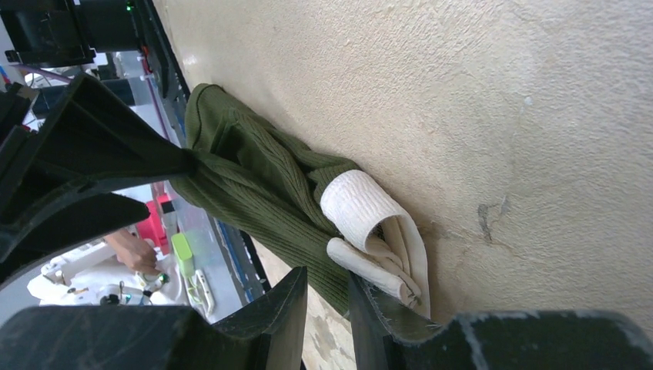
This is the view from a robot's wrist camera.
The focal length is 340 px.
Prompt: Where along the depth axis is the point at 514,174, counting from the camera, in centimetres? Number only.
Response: 8.6

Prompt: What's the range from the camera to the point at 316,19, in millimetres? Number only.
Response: 137

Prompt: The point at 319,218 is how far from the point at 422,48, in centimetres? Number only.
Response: 8.6

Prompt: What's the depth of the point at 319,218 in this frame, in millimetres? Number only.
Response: 155

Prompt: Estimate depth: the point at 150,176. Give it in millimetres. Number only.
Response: 191

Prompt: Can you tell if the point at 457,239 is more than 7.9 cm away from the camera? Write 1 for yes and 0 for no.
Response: 1

